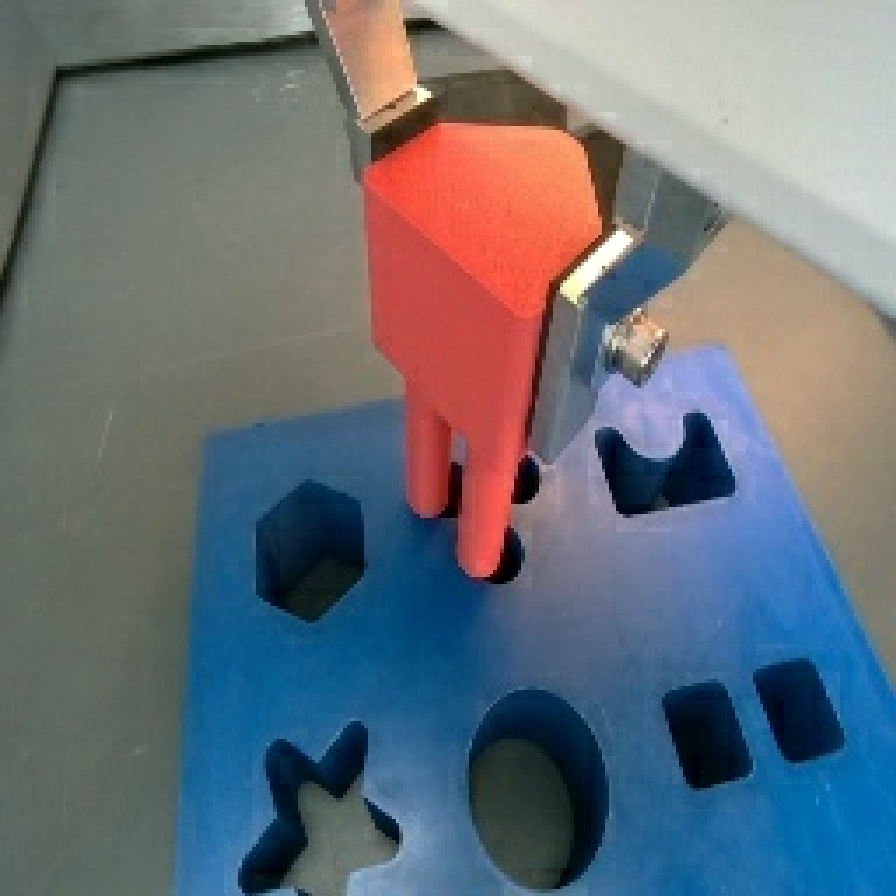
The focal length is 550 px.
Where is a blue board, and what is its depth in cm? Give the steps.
Position in the image: (677, 631)
Endpoints: (194, 622), (855, 622)
Apparent size = 855 - 194 = 661 px
Actual size: about 23.0 cm
Distance = focal length * actual size / apparent size = 550 * 23.0 / 661 = 19.1 cm
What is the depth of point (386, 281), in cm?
13.6
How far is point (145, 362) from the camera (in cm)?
30.3
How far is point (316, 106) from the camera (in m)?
0.417
